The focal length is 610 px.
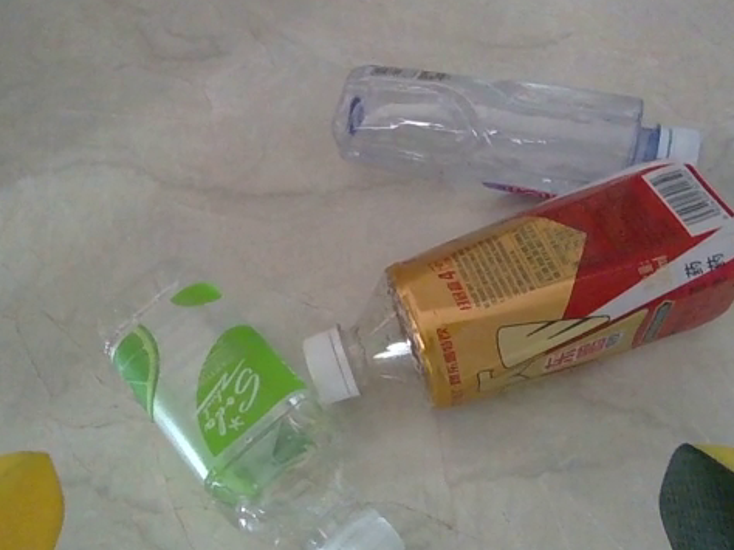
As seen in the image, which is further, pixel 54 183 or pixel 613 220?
pixel 54 183

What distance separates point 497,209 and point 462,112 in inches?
2.31

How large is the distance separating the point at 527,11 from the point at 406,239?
0.21m

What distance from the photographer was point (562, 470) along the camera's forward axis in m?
0.26

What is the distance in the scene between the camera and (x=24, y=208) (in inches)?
15.18

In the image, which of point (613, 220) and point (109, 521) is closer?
point (613, 220)

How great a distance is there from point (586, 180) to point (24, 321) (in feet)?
1.03

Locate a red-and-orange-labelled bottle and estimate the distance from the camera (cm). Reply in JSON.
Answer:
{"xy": [569, 288], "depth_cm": 23.5}

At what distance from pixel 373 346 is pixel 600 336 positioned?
3.56 inches

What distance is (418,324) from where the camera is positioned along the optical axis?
23.7 cm

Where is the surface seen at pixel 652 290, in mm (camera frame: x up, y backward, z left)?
(-6, -236, -110)

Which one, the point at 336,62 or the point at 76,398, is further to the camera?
the point at 336,62

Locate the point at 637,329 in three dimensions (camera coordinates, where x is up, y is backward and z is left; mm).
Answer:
(-22, -252, -111)

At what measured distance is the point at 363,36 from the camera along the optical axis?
42.8 cm

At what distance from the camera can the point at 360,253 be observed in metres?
0.33

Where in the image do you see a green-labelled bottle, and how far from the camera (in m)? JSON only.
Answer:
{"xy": [228, 412], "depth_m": 0.233}

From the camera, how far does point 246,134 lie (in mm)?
392

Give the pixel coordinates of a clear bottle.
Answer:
(491, 134)

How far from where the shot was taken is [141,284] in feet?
1.00

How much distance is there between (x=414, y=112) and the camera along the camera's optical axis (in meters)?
0.32
